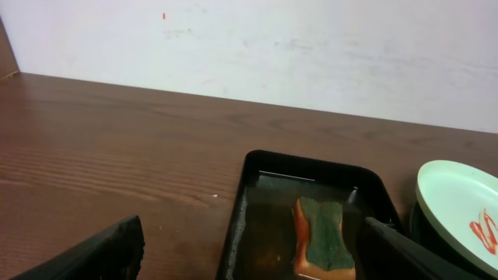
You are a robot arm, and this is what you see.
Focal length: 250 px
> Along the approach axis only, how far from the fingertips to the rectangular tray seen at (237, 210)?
Approx. 170 mm
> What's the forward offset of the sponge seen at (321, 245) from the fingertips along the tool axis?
Approx. 110 mm
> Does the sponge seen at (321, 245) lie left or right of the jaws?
Right
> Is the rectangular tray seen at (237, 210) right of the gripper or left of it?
Left
